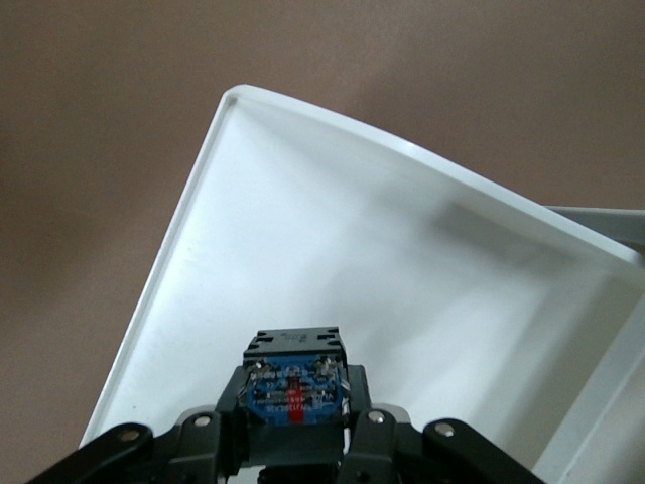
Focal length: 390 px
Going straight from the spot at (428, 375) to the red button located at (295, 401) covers 4.5 inches.
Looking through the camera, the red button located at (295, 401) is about 5.1 inches away.
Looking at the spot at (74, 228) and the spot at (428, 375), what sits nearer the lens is the spot at (428, 375).
